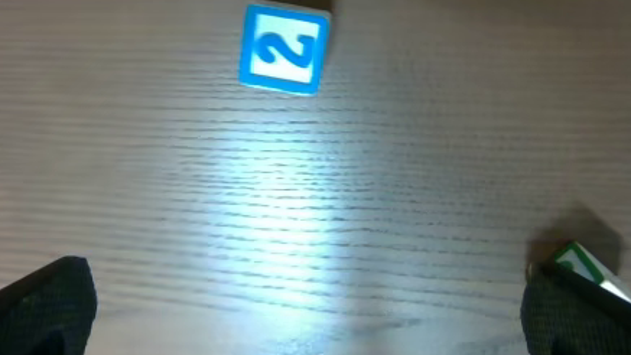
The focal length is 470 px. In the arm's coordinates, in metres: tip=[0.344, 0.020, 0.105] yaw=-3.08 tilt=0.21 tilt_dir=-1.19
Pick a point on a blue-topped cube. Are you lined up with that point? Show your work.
Blue-topped cube: at (286, 31)
Spot straight below the gripper: (320, 128)
Gap right in the picture ≈ -0.011 m
Gap up in the picture ≈ 0.044 m
Picture right, in the arm's axes = (cos(yaw), sin(yaw)) = (cos(-3.08), sin(-3.08)) = (-0.998, -0.062)
Picture up, in the arm's axes = (-sin(yaw), cos(yaw)) = (0.062, -0.998)
Move = gap right × picture right + gap up × picture up = -0.011 × (-0.998, -0.062) + 0.044 × (0.062, -0.998) = (0.014, -0.043) m
Target = tip + move = (0.344, 0.020) + (0.014, -0.043) = (0.358, -0.023) m
Distance to move = √(0.014² + (-0.043)²) = 0.045 m
Lined up (within 0.02 m)? 0.045 ≥ 0.02, so no
